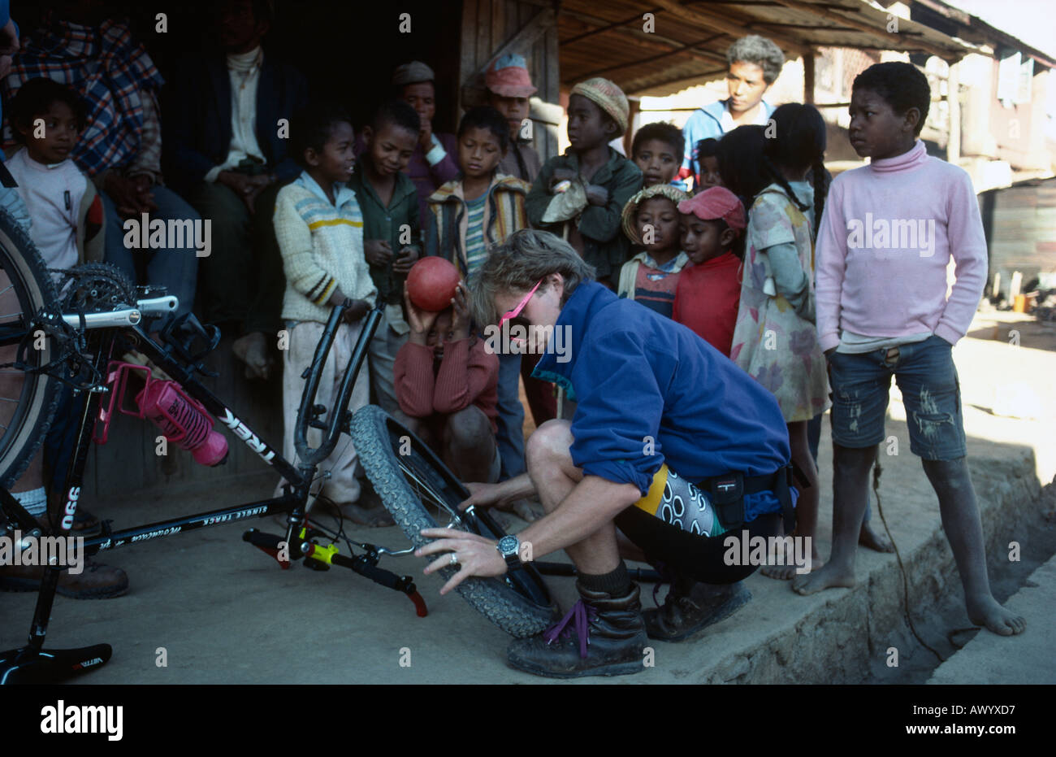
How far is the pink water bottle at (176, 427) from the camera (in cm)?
261.7
